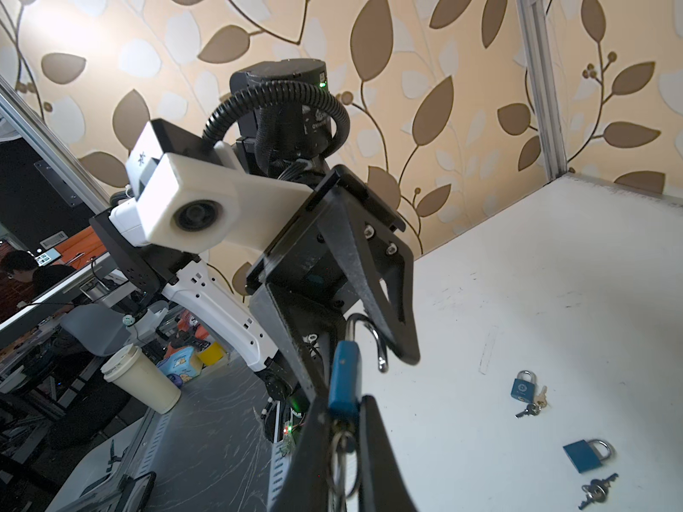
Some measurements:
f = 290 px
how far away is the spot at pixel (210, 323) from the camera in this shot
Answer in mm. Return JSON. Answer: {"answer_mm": 458}
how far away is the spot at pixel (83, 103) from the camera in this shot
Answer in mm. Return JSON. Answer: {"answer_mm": 591}
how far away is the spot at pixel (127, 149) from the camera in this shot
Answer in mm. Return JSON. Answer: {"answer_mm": 634}
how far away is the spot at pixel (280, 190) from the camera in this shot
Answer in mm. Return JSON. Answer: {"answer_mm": 162}
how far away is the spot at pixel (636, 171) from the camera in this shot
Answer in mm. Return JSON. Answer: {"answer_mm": 578}
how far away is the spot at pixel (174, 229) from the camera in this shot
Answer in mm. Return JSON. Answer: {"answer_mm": 127}
